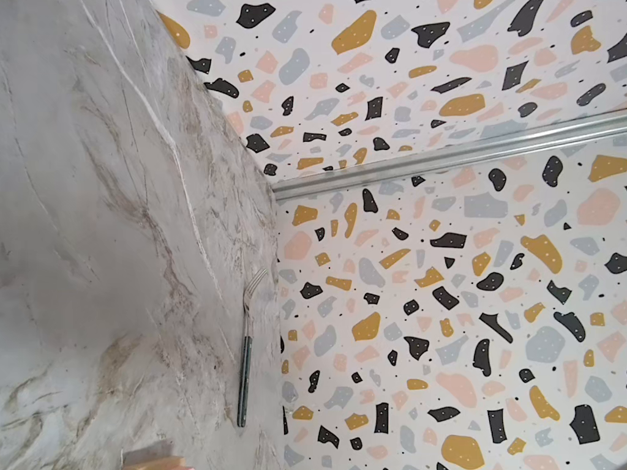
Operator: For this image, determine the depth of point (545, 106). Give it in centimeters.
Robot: about 76.5 centimeters
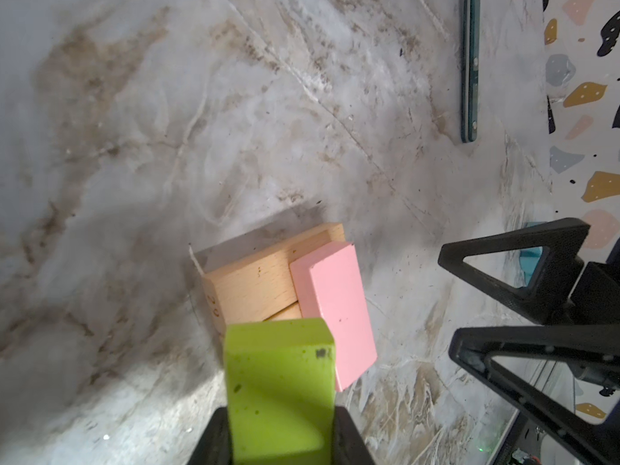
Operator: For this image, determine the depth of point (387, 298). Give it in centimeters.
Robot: about 20.8 centimeters
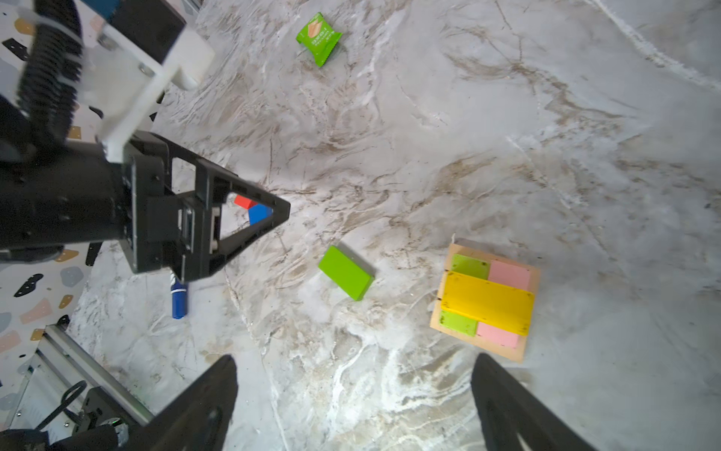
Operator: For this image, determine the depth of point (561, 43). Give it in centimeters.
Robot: about 26.6 centimeters
